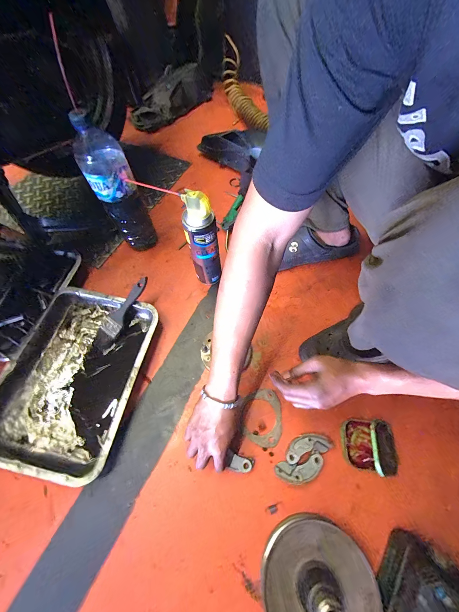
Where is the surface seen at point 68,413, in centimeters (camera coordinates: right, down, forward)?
(-31.9, 21.4, 46.9)

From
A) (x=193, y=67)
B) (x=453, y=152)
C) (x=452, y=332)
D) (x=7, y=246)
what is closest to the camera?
(x=452, y=332)

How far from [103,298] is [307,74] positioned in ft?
1.737

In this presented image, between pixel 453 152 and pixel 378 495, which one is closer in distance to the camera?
pixel 453 152

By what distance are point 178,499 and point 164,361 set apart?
24.7cm

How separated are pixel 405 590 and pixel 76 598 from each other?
1.542 ft

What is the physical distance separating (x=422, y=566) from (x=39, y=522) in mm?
594

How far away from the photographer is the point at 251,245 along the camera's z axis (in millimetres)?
289

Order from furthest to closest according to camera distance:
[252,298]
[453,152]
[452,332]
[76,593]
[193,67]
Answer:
[193,67] → [76,593] → [252,298] → [453,152] → [452,332]

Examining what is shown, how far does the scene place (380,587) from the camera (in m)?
0.341

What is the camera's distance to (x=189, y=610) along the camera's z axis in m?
0.359

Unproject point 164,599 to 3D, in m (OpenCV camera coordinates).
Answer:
(-0.099, 0.451, 0.363)

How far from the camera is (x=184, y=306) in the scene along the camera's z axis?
22.91 inches

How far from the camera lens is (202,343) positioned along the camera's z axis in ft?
1.784

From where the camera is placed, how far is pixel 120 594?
360 millimetres

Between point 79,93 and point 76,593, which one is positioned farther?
point 79,93

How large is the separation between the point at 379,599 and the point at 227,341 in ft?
1.382

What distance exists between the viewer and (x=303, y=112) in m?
0.207

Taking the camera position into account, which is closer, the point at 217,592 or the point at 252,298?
the point at 252,298

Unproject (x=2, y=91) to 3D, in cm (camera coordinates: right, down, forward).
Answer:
(-46.0, -43.6, 48.0)

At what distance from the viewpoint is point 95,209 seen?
73.7 centimetres

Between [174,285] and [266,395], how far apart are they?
34.2 cm

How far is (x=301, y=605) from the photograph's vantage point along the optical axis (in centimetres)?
33.4
